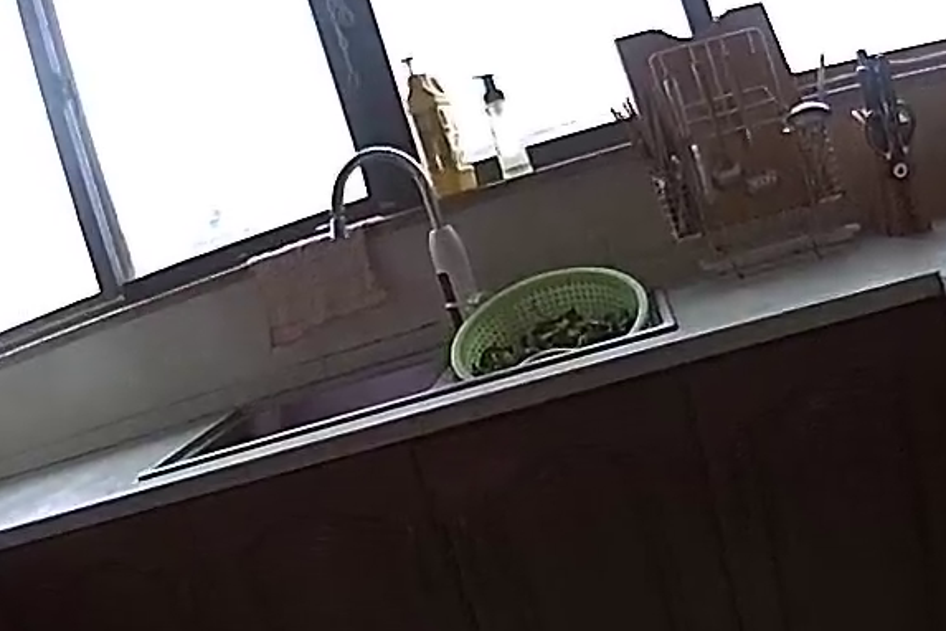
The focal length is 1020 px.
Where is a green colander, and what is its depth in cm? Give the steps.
Location: (600, 296)
Endpoints: (453, 342), (643, 286)
Span in the image = √((643 − 453)² + (342 − 286)²) = 198 px
Actual span ≈ 30.9 cm
Depth = focal length × actual span ÷ span in the image = 1020 × 30.9 ÷ 198 = 159.2 cm
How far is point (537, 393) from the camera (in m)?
1.287
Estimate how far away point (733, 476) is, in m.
1.274
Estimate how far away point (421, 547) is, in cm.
136.6
